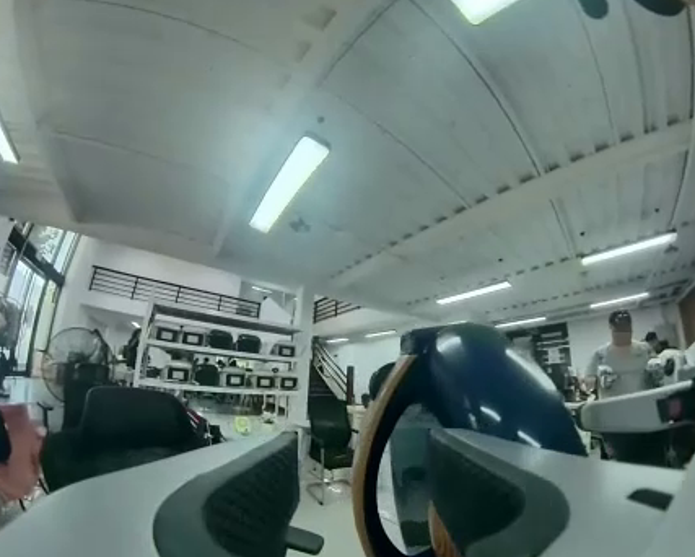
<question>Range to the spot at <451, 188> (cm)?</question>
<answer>211.4 centimetres</answer>
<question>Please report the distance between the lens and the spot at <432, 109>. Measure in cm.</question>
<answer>146.8 centimetres</answer>
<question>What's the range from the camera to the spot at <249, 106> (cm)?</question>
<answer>148.9 centimetres</answer>
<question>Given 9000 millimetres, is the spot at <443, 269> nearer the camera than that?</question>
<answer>yes</answer>
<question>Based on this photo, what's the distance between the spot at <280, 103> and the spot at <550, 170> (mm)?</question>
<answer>2161 millimetres</answer>
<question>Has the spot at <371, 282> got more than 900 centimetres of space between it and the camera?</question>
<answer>no</answer>
